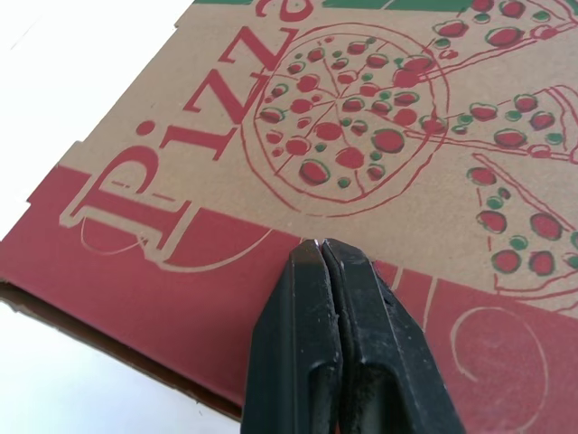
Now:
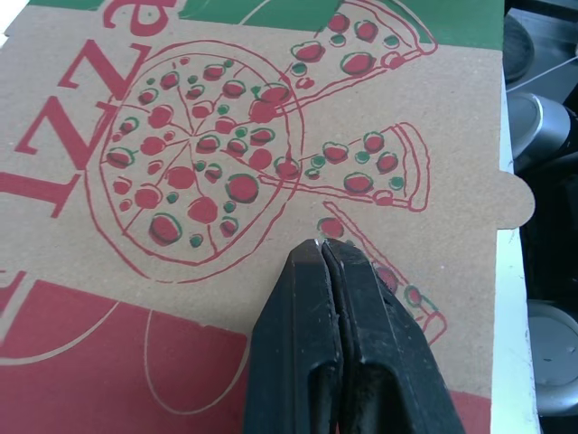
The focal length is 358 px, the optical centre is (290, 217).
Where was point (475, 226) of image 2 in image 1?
out of view
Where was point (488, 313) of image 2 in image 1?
out of view
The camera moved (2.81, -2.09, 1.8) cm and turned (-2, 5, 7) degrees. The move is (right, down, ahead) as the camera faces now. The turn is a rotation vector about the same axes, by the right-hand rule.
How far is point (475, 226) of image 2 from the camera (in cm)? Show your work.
Match in image 1: out of view, so can't triangulate
Depth ≈ 10.1 cm
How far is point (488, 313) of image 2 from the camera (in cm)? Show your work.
Match in image 1: out of view, so can't triangulate
Depth ≈ 9.0 cm
